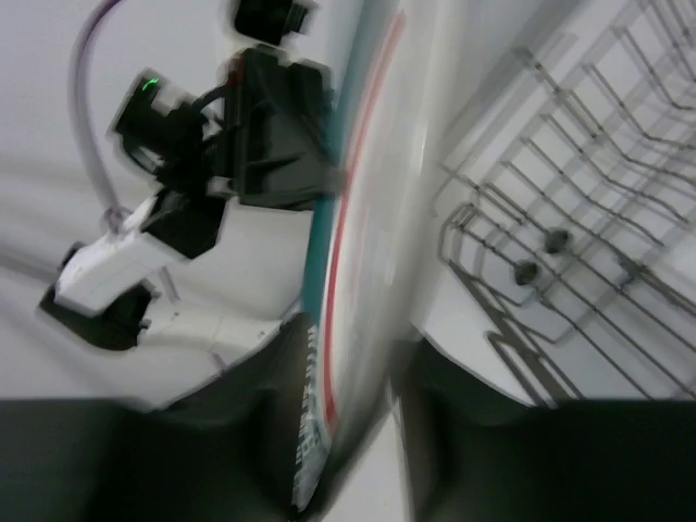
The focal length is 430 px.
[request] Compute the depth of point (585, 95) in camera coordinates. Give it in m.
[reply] 0.603 metres.
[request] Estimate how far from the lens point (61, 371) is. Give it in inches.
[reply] 37.8 inches.
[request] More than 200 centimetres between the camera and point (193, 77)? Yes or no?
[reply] No.
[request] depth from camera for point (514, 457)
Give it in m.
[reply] 0.047 metres.
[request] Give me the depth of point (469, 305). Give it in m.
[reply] 0.608 metres.
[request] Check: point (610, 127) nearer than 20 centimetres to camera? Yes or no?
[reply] No.
